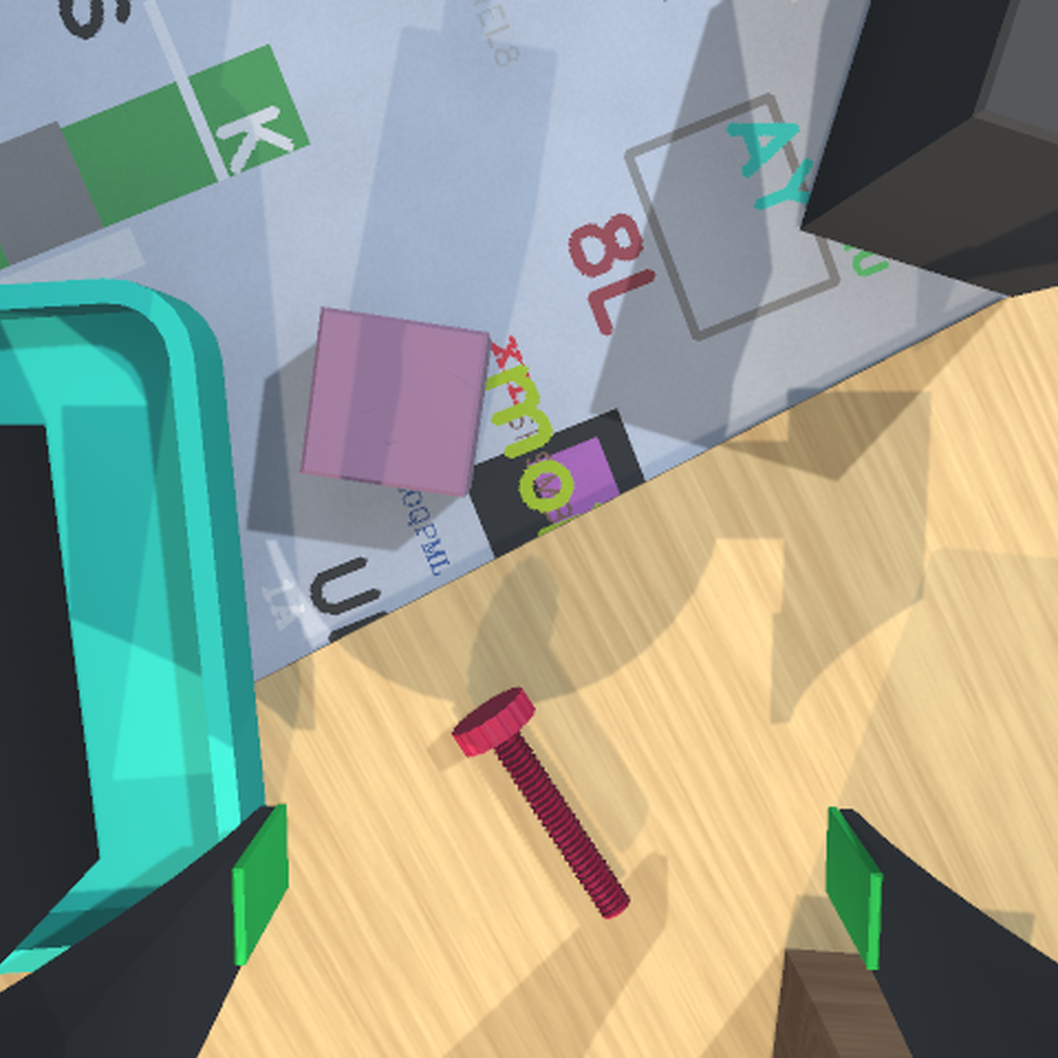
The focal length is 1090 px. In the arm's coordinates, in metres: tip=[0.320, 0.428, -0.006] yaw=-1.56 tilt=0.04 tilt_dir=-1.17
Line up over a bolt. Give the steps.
Bolt: at (541, 790)
Where the gripper would land: (548, 757)
Gap right in the image ≈ -0.001 m
Gap up in the image ≈ -0.003 m
Image right, in the arm's axes = (cos(yaw), sin(yaw)) = (cos(-1.56), sin(-1.56)) = (0.011, -1.000)
Image up, in the arm's axes = (-sin(yaw), cos(yaw)) = (1.000, 0.011)
Move = gap right × image right + gap up × image up = -0.001 × (0.011, -1.000) + (-0.003) × (1.000, 0.011) = (-0.003, 0.001) m
Target = tip + move = (0.320, 0.428) + (-0.003, 0.001) = (0.317, 0.429) m
Distance to move = √((-0.003)² + 0.001²) = 0.003 m
Lined up already (within 0.02 m)? 0.003 < 0.02, so yes
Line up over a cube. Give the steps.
Cube: at (395, 402)
Where the gripper would land: (548, 757)
Gap right in the image ≈ -0.023 m
Gap up in the image ≈ 0.063 m
Image right, in the arm's axes = (cos(yaw), sin(yaw)) = (cos(-1.56), sin(-1.56)) = (0.011, -1.000)
Image up, in the arm's axes = (-sin(yaw), cos(yaw)) = (1.000, 0.011)
Move = gap right × image right + gap up × image up = -0.023 × (0.011, -1.000) + 0.063 × (1.000, 0.011) = (0.063, 0.024) m
Target = tip + move = (0.320, 0.428) + (0.063, 0.024) = (0.383, 0.452) m
Distance to move = √(0.063² + 0.024²) = 0.067 m
Lined up already (within 0.02 m)? 0.067 ≥ 0.02, so no
